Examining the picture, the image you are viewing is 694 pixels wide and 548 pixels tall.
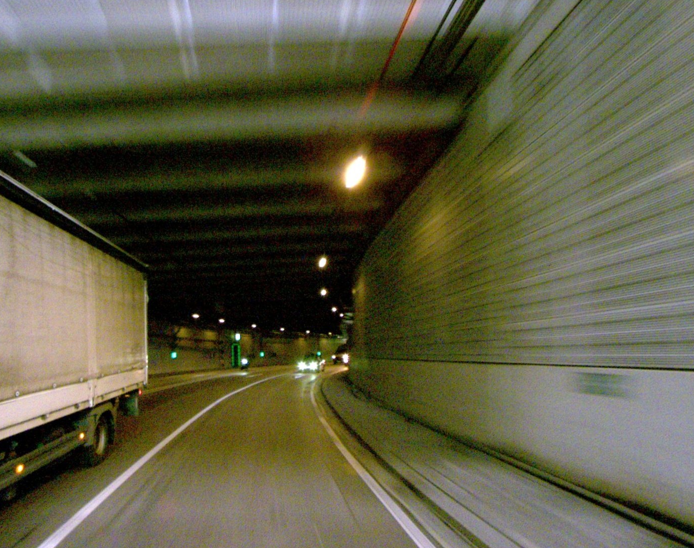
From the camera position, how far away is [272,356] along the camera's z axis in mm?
55487

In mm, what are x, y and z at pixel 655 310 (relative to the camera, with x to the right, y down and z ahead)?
(2329, 343, 4219)

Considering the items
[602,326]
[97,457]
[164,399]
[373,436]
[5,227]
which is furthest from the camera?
[164,399]

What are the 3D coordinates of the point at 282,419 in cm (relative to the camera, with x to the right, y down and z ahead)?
(-165, 364, 1101)

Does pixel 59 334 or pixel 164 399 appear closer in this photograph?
pixel 59 334

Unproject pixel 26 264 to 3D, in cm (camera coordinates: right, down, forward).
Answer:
(-294, -13, 374)

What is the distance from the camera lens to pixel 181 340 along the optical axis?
33859 millimetres

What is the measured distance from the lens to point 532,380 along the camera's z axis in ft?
19.1

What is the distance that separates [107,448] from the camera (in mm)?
5772

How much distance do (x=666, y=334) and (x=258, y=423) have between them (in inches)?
318

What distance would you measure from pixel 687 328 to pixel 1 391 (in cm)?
527

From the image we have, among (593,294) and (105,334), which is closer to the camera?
(593,294)

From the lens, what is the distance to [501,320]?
654 cm

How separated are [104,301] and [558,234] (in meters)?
5.37

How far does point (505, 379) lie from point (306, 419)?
603 centimetres

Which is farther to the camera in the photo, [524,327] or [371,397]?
[371,397]

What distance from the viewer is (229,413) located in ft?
38.0

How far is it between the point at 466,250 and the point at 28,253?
6.00 m

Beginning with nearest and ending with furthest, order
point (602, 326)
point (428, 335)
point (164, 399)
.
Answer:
point (602, 326) < point (428, 335) < point (164, 399)

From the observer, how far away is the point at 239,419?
35.0ft

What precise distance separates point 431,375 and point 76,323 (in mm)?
6417

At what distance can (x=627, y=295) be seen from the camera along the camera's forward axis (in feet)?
14.8

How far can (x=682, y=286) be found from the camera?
158 inches
